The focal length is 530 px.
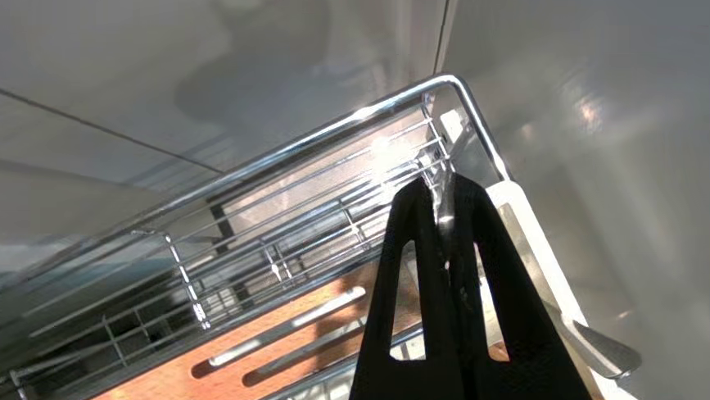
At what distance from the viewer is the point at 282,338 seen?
325mm

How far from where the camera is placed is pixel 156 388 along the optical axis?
341mm

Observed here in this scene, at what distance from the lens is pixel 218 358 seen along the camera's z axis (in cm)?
33.4

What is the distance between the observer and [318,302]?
31.8 centimetres
